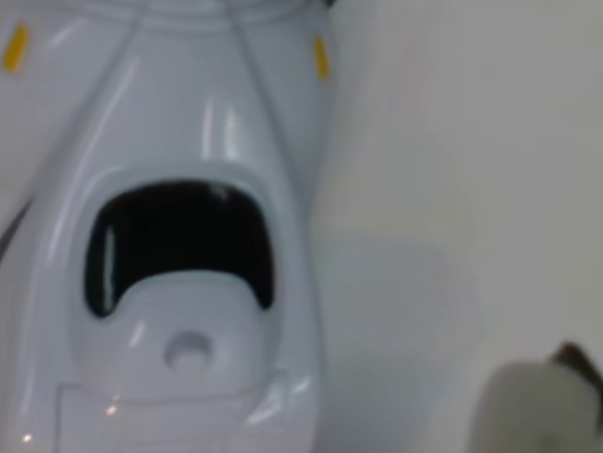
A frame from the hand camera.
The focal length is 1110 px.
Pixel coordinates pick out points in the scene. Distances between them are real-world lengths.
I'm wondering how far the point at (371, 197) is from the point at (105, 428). 13.0 cm
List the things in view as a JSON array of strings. ["glossy pale toy vehicle with dark windshield", "plain whitish surface", "pale rounded object with a dark brownish part"]
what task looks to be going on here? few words Unclear, maybe approaching a toy vehicle
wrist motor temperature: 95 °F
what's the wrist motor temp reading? 95 °F
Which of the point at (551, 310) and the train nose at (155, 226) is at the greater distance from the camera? The point at (551, 310)
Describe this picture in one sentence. A blurry close-up of a glossy pale plastic toy vehicle with a dark windshield and small yellow marks, on a plain whitish surface, with part of a pale rounded object at the lower right.
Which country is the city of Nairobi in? Nairobi is in Kenya.
